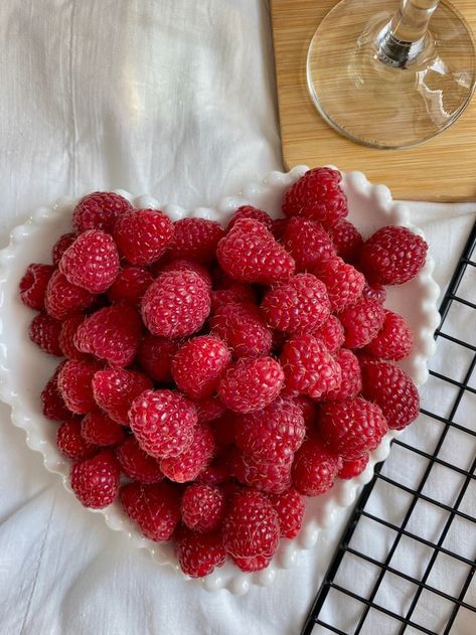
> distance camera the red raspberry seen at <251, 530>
35 cm
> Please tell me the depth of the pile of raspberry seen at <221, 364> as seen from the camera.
34 cm
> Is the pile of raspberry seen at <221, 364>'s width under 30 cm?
yep
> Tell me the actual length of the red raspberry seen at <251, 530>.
3 cm
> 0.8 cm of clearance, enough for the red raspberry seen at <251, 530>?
nope
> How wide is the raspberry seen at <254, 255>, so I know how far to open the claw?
2 cm
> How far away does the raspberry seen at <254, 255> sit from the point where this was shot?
35 cm
